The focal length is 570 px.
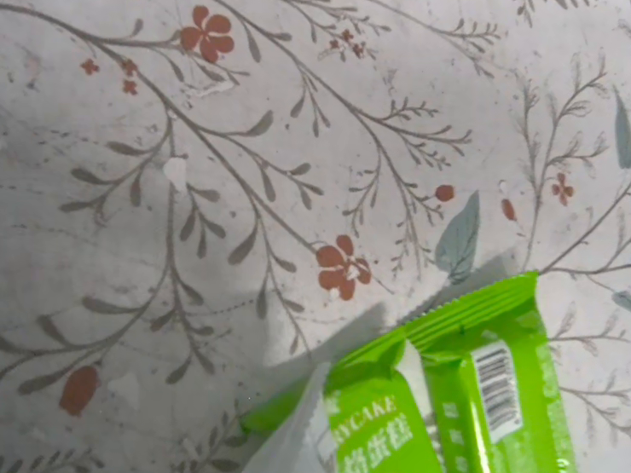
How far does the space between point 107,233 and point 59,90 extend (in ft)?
0.115

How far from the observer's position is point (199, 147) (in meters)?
0.154

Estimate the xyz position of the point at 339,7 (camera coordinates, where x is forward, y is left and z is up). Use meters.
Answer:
(0.183, -0.008, 0.070)

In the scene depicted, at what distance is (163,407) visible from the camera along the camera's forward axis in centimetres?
14.5

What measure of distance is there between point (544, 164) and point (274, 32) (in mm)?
122

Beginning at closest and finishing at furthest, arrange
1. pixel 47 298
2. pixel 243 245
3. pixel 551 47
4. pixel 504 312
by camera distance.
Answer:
1. pixel 47 298
2. pixel 243 245
3. pixel 504 312
4. pixel 551 47

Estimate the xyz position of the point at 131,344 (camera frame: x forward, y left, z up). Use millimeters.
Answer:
(142, 46, -25)

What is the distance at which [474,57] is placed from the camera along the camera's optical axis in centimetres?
21.3

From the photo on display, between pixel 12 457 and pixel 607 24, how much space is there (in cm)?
27.5

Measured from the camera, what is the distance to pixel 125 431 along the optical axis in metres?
0.139

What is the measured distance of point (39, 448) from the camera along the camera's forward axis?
0.129 metres

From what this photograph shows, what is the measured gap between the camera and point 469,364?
0.583ft

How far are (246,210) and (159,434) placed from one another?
0.191ft

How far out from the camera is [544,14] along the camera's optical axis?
237 mm

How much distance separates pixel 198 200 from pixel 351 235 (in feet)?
0.165

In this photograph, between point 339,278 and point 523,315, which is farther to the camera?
point 523,315

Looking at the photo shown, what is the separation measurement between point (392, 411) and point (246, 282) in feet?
0.172

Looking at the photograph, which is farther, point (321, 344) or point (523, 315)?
point (523, 315)

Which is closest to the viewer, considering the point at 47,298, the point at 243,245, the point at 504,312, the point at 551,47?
the point at 47,298

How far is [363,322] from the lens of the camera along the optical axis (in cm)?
17.8

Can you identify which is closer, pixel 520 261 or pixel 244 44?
pixel 244 44

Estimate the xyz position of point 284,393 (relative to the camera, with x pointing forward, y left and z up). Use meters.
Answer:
(0.162, 0.009, -0.040)

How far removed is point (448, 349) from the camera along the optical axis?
179 mm
